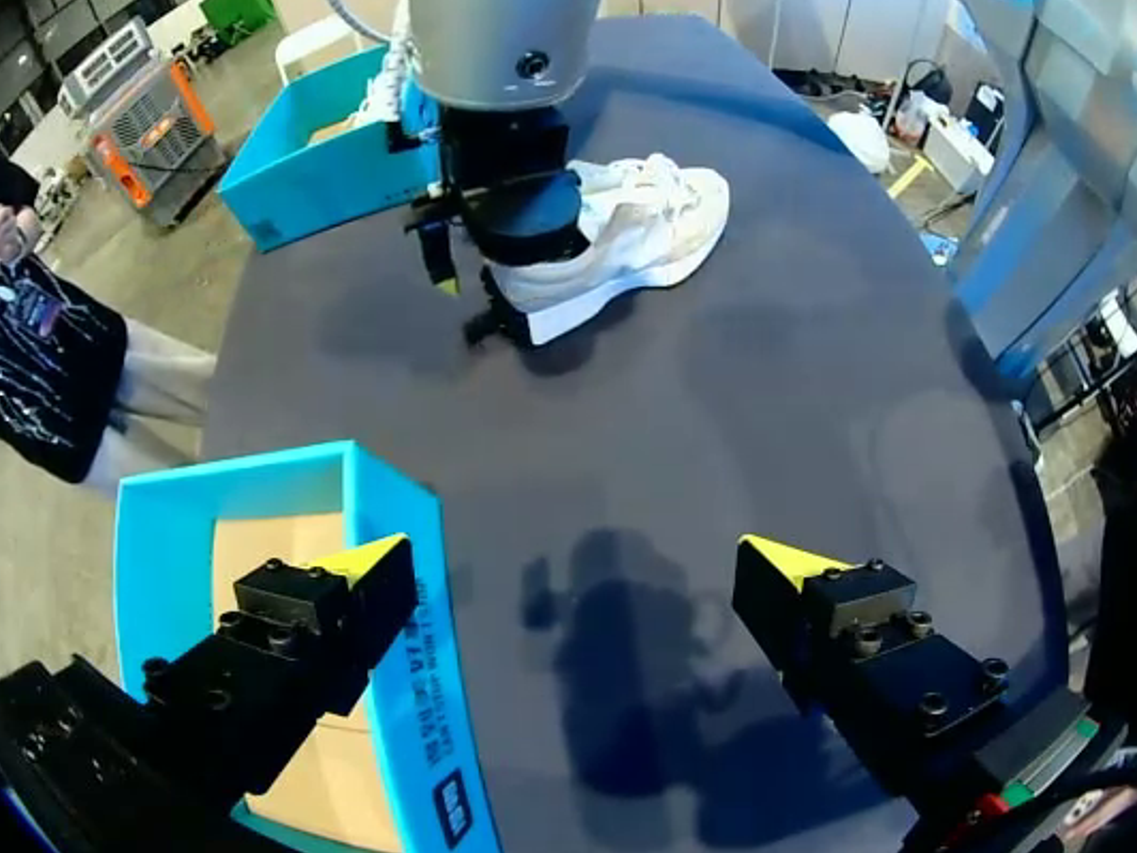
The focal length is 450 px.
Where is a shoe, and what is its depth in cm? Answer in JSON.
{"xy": [635, 223], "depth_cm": 37.7}
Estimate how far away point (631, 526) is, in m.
0.349
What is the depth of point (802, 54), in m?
1.865
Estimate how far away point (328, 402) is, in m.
0.428
